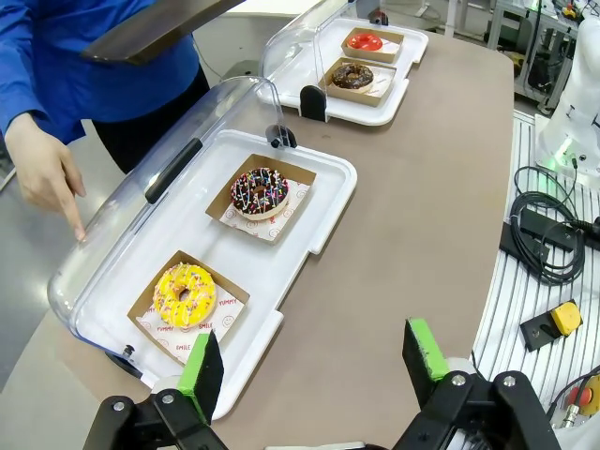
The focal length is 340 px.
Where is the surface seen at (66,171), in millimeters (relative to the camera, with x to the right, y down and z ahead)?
(-304, -77, 366)

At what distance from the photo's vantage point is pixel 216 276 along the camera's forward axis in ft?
1.541

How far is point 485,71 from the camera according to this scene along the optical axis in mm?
727

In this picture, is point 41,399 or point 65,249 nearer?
point 41,399

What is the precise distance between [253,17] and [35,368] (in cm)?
197.8

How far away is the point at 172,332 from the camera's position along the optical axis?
0.454m

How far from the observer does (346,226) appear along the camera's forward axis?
0.525m

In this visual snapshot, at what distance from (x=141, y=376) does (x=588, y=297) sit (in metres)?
0.855

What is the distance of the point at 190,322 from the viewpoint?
17.07 inches

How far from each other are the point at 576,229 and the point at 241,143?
77.1 centimetres

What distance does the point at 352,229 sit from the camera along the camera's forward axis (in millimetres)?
522

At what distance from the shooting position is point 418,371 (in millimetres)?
114

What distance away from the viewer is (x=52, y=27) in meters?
0.402

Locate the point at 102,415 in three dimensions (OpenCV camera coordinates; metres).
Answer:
(-0.058, 0.055, 0.078)

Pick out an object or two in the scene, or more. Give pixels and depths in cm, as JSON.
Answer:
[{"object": "yellow donut", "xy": [186, 292], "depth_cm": 48.2}]

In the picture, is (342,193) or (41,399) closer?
(342,193)

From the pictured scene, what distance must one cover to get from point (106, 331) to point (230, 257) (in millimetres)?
234

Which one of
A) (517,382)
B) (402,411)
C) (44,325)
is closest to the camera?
(517,382)
